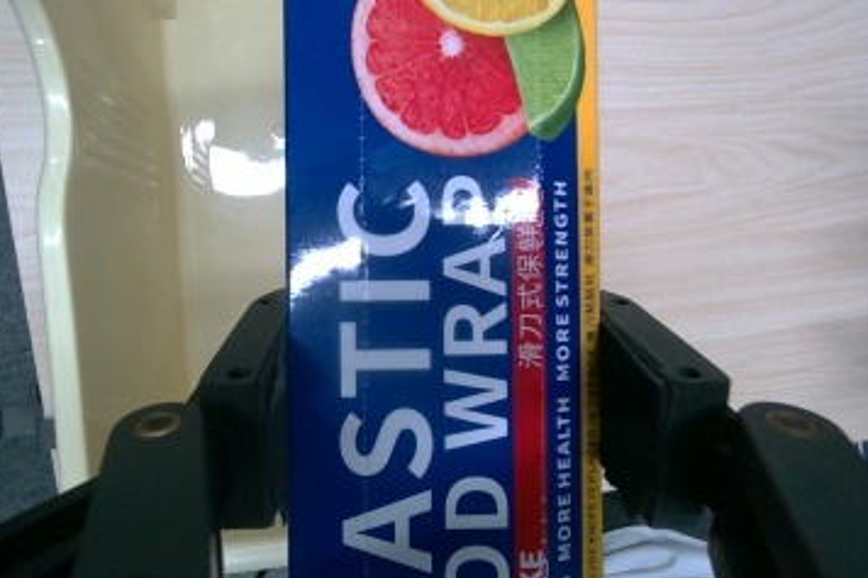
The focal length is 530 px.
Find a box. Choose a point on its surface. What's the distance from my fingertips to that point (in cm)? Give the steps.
Where the fingertips would meet: at (430, 328), depth ≈ 11.4 cm
Box: at (440, 93), depth ≈ 8.3 cm
Ahead = object depth - fingertip depth = 8.3 - 11.4 = -3.1 cm
Right of the fingertips ≈ -0.1 cm
Down from the fingertips ≈ -3.9 cm
Straight-line distance = √(ahead² + right² + down²) = √((-3.1)² + (-0.1)² + (-3.9)²) = 5.0 cm
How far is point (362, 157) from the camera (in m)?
0.083
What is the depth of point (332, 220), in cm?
8.3
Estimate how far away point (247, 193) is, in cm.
34.7
